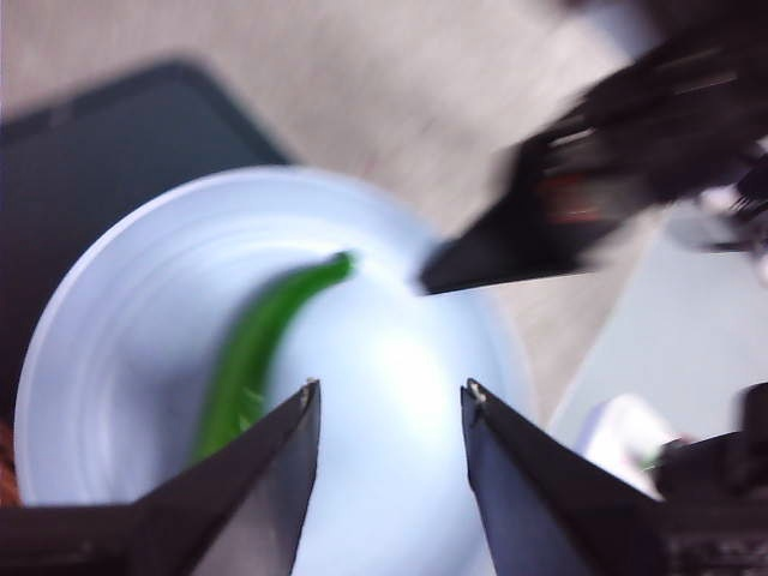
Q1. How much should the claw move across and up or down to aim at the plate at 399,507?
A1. Right by 0.3cm; down by 12.4cm

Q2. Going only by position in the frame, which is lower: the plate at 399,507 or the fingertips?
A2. The plate at 399,507

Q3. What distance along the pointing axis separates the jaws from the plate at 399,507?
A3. 10.0cm

